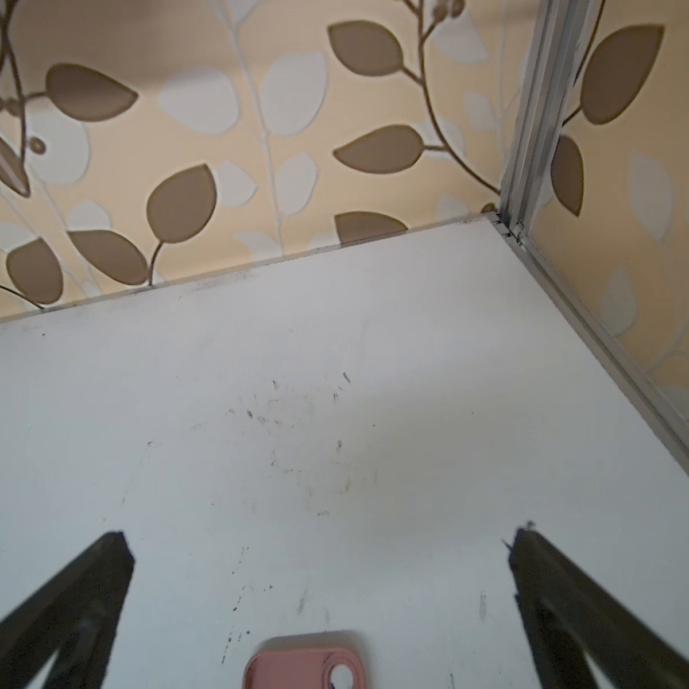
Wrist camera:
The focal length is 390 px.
In your own frame, how far and which ways do you need to move to touch the pink phone case at (303, 662)?

0.8 cm left, 19.0 cm down, 6.7 cm forward

